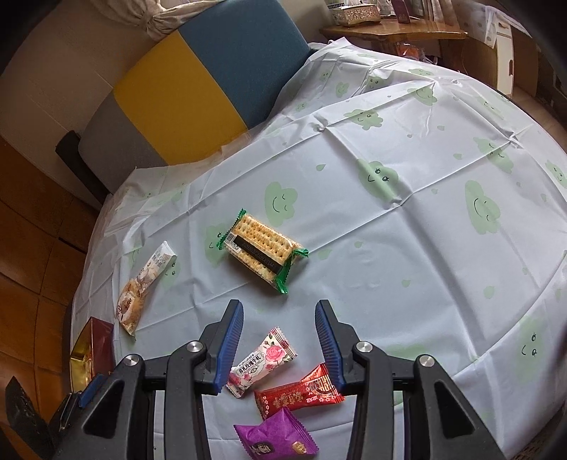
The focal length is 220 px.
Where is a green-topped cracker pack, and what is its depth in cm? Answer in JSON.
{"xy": [268, 253], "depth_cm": 21.8}
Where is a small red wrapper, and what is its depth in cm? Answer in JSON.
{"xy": [314, 390], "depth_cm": 14.4}
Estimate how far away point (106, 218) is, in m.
0.65
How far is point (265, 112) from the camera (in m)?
0.72
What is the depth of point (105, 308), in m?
0.36
